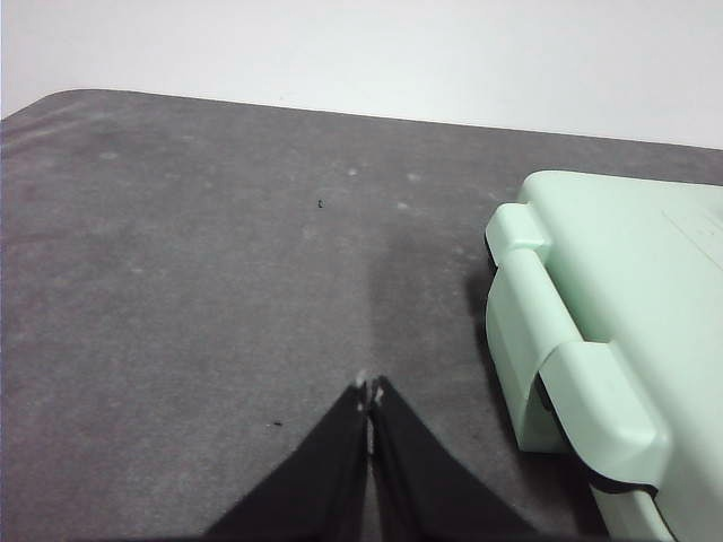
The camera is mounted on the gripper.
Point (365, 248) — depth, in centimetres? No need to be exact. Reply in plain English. In camera coordinates, point (365, 248) has a depth of 40 cm.
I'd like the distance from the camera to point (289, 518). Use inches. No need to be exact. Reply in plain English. In camera coordinates, point (289, 518) has a depth of 3 in.
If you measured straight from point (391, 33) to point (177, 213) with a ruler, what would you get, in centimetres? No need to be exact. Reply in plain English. Straight-line distance, point (391, 33) to point (177, 213): 38 cm.
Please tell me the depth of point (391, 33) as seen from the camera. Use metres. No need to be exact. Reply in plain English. Seen from the camera, point (391, 33) lies at a depth of 0.63 m.
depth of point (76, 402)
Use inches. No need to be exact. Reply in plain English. Point (76, 402) lies at roughly 10 in from the camera.
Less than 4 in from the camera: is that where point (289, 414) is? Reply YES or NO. NO
